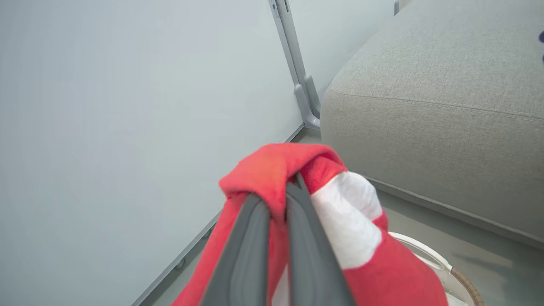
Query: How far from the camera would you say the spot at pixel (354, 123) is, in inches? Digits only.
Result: 17.8
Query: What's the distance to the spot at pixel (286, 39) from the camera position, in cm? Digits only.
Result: 69.4
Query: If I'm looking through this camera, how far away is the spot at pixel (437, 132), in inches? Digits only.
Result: 13.5
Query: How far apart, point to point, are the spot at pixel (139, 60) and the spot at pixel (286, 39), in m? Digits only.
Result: 0.464
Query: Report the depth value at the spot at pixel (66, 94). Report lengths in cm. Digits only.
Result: 34.8
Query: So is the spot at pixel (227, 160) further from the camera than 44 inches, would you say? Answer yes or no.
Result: no
